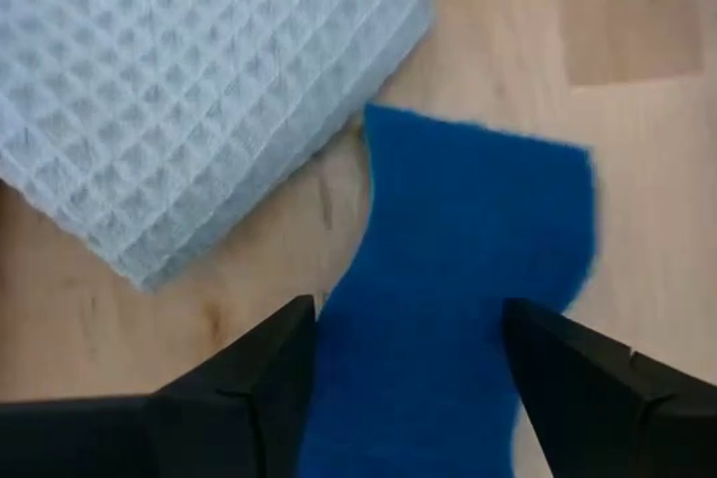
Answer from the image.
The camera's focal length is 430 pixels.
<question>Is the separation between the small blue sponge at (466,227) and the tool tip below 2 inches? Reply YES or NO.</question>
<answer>YES</answer>
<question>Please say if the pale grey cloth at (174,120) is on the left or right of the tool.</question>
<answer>left</answer>
